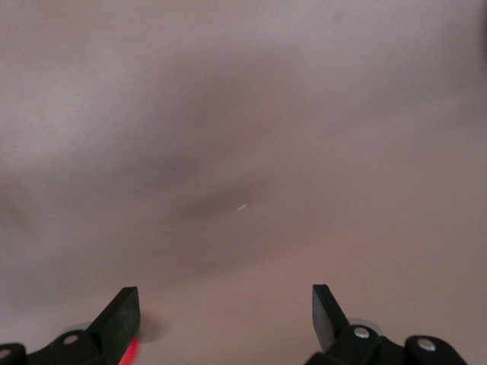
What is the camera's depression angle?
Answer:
roughly 64 deg
